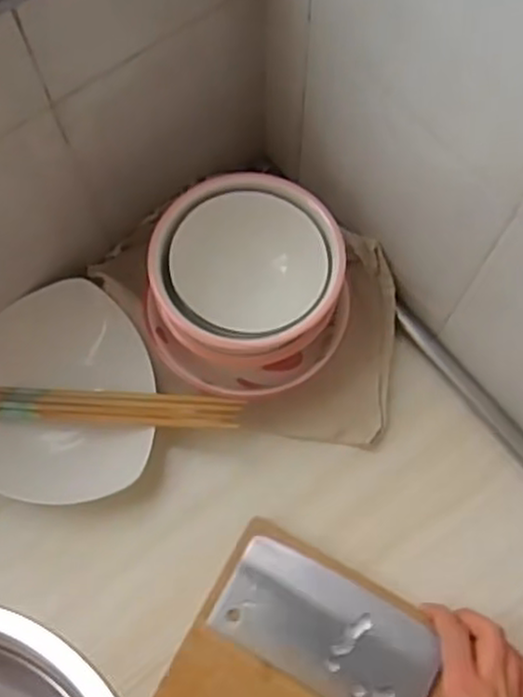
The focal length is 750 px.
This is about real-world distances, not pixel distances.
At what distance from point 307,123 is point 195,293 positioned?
171 mm

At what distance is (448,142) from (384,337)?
22.1 cm

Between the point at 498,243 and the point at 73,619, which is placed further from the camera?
the point at 73,619

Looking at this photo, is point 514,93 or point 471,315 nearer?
point 514,93

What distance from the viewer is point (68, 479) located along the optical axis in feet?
2.123

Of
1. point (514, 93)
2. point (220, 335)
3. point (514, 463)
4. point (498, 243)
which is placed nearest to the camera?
point (514, 93)

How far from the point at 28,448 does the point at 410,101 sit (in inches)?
16.52

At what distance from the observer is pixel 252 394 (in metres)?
0.637

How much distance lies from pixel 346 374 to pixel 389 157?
20.2cm

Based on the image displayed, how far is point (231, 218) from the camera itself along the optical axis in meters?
0.627

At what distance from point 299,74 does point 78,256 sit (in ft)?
0.841

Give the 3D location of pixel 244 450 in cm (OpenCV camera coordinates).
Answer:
(-1.5, 8.9, 65.9)

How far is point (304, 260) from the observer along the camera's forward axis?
0.609 m

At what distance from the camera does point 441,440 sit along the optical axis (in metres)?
0.649

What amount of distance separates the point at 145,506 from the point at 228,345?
17.9 cm

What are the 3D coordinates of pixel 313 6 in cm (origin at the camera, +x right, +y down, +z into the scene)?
(3.5, -23.5, 51.2)

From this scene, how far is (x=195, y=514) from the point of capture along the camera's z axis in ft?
2.121

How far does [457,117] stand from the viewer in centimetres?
45.9

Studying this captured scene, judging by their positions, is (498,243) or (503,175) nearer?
(503,175)

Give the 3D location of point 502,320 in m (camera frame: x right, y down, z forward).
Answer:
(0.185, -0.022, 0.581)

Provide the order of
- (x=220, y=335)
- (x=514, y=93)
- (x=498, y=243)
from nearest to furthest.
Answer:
(x=514, y=93), (x=498, y=243), (x=220, y=335)

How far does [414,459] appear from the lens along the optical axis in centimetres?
64.5

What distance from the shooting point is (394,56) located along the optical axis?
0.469m
